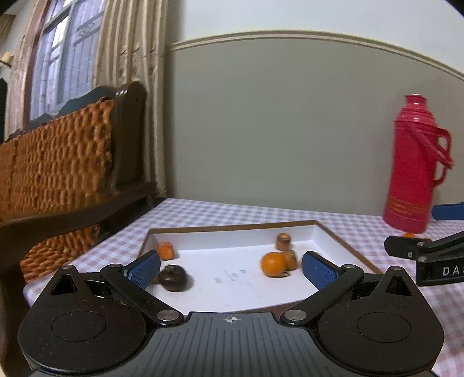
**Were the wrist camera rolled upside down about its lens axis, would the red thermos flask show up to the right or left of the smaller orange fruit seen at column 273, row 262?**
Left

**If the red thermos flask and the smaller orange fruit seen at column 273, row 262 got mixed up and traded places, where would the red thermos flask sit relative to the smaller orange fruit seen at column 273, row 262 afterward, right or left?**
Left

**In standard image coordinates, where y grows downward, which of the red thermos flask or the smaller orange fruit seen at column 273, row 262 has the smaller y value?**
The red thermos flask

